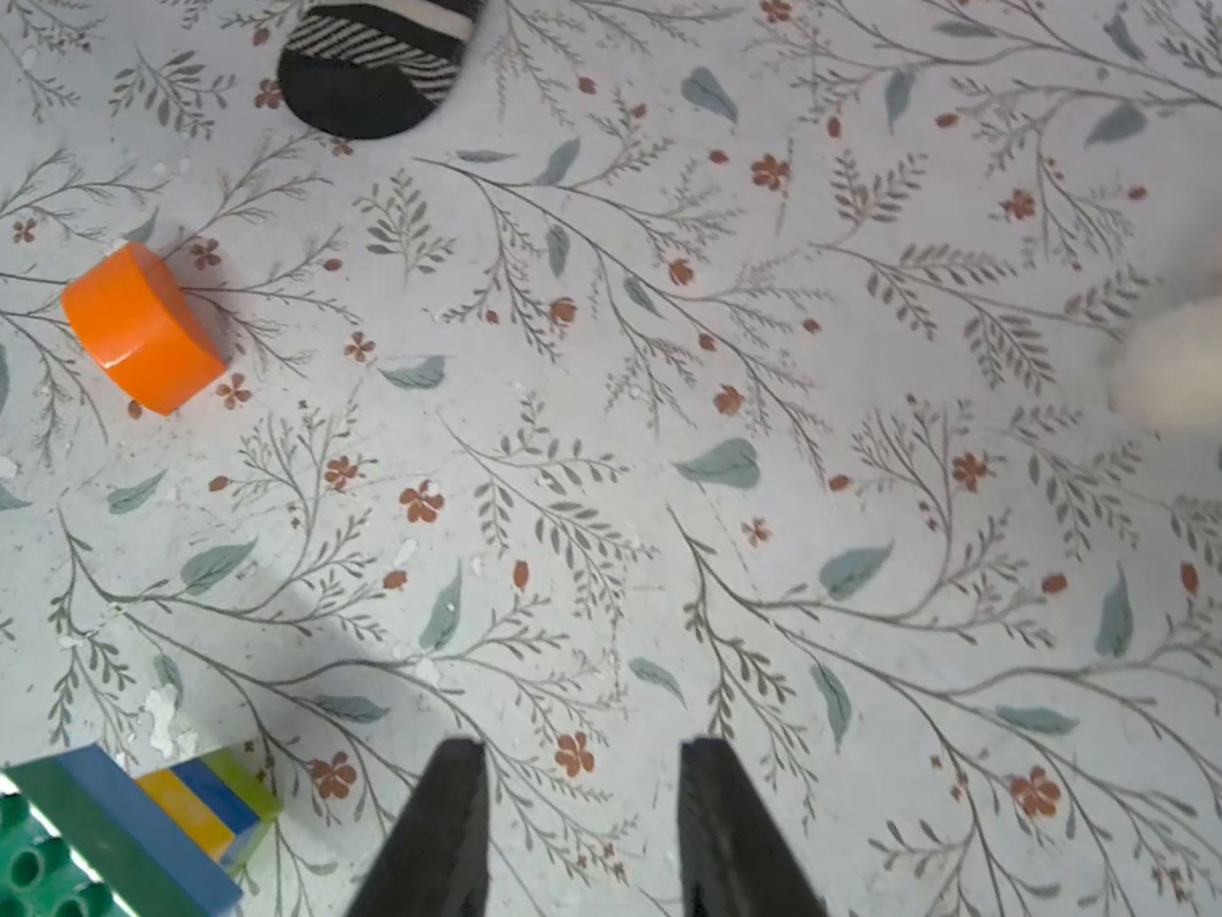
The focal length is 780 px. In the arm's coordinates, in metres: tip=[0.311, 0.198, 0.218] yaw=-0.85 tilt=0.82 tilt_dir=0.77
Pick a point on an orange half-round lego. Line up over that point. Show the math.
Orange half-round lego: at (146, 341)
Where the gripper would land: (613, 695)
Gap right in the image ≈ -0.181 m
Gap up in the image ≈ 0.119 m
Image right, in the arm's axes = (cos(yaw), sin(yaw)) = (cos(-0.85), sin(-0.85)) = (0.660, -0.751)
Image up, in the arm's axes = (-sin(yaw), cos(yaw)) = (0.751, 0.660)
Move = gap right × image right + gap up × image up = -0.181 × (0.660, -0.751) + 0.119 × (0.751, 0.660) = (-0.030, 0.214) m
New position = tip + move = (0.311, 0.198) + (-0.030, 0.214) = (0.281, 0.412) m
Distance to move = √((-0.030)² + 0.214²) = 0.216 m
Lined up already (within 0.02 m)? 0.216 ≥ 0.02, so no
